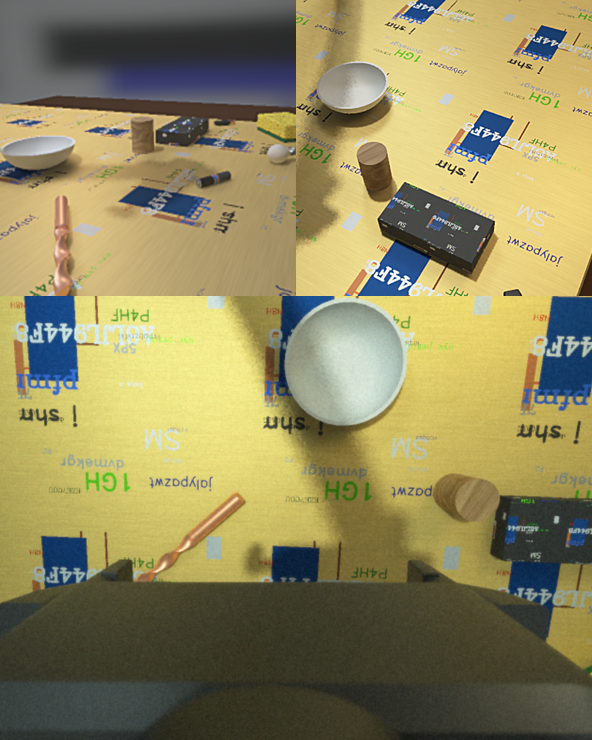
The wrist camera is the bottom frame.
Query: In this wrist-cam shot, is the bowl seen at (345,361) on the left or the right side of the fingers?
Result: right
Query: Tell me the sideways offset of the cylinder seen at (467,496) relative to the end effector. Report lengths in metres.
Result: right by 0.155 m
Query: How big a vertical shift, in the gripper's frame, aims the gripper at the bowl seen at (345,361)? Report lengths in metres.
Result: up by 0.123 m
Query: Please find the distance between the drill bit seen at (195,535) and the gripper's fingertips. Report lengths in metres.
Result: 0.223 m
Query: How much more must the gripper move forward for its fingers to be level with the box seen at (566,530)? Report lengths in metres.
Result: 0.189 m
